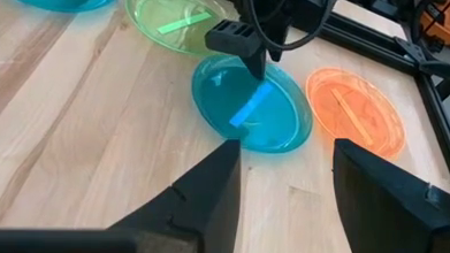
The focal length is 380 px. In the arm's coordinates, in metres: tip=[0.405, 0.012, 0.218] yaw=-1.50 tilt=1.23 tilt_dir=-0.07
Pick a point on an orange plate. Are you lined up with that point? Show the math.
Orange plate: pixel (356, 114)
Spot straight below the gripper: below the picture
Error right in the picture ≈ 0.237 m
Error up in the picture ≈ 0.299 m
Picture right, in the arm's axes = (cos(yaw), sin(yaw)) = (cos(-1.50), sin(-1.50)) = (0.071, -0.997)
Picture up, in the arm's axes = (-sin(yaw), cos(yaw)) = (0.997, 0.071)
Move = error right · picture right + error up · picture up = 0.237 · (0.071, -0.997) + 0.299 · (0.997, 0.071) = (0.315, -0.215) m
Target = tip + move = (0.405, 0.012) + (0.315, -0.215) = (0.720, -0.203) m
Length of the move = √(0.315² + (-0.215)²) = 0.381 m
Lined up (within 0.02 m)? 0.381 ≥ 0.02, so no
